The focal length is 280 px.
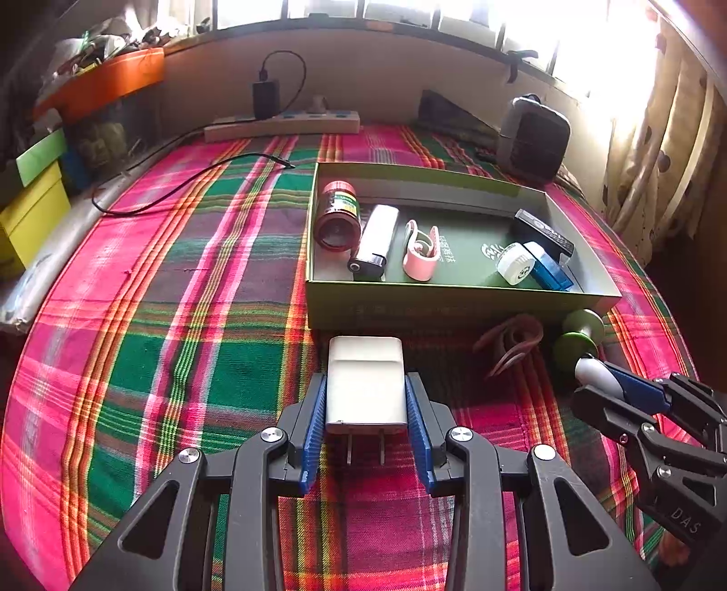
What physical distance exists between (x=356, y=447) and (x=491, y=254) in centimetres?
17.9

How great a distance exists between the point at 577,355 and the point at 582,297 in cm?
4.1

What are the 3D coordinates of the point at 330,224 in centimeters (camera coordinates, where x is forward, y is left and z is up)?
(17.2, 2.1, 5.4)

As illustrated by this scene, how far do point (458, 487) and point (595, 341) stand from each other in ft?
0.500

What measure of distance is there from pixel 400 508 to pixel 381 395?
54 millimetres

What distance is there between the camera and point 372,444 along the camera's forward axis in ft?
0.384

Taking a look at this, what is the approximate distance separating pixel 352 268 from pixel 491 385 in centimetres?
10.9

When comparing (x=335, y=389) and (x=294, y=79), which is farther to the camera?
(x=294, y=79)

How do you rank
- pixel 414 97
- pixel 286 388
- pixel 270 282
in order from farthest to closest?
pixel 414 97 → pixel 270 282 → pixel 286 388

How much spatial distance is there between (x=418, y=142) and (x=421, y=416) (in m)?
0.435

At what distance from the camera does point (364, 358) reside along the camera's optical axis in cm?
11.7

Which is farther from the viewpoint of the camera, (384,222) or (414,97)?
(414,97)

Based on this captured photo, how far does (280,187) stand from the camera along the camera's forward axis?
242 millimetres

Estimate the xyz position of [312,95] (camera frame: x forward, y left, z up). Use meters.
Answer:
(0.404, 0.093, 0.397)

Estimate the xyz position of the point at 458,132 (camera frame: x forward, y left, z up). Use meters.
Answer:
(0.432, -0.181, 0.336)

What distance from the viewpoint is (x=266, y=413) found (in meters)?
0.121

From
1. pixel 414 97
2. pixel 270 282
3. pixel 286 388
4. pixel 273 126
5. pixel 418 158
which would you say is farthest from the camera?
pixel 414 97

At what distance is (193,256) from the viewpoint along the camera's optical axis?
0.180 meters

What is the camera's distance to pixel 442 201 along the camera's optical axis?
0.244m

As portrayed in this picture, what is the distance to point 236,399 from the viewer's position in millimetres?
123

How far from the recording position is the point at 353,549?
3.35 inches

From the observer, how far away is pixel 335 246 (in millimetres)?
184

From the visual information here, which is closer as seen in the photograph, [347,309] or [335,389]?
[335,389]
